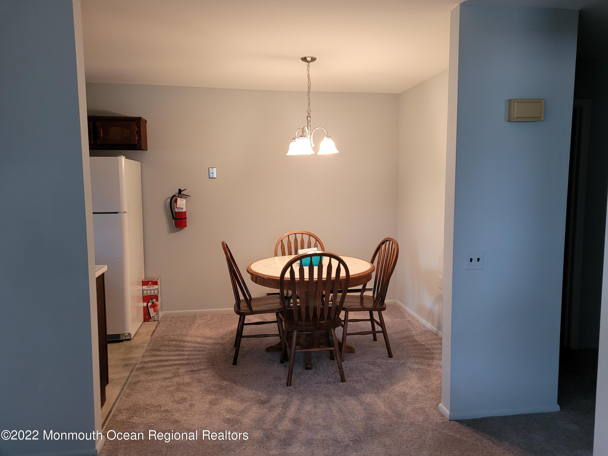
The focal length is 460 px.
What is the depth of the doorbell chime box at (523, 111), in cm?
265.5
